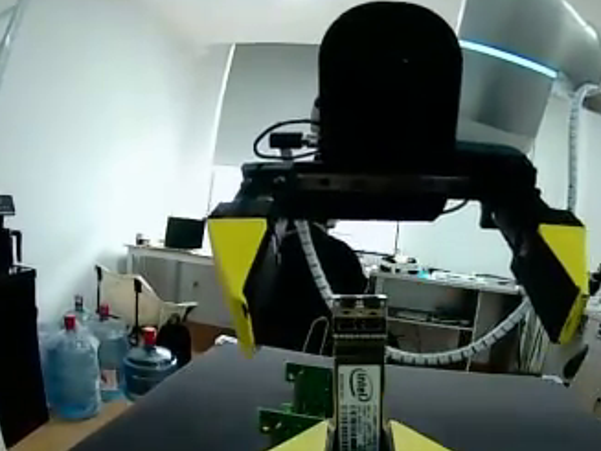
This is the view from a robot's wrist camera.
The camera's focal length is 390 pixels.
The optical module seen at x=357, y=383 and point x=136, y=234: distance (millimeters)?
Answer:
3021 mm.
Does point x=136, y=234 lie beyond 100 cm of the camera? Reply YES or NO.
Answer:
YES.
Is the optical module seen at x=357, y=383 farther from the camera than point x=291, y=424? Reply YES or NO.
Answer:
NO.
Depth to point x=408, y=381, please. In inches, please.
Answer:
23.6 in.
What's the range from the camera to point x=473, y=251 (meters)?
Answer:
2.805 m.
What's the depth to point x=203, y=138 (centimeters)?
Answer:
335.6 cm.
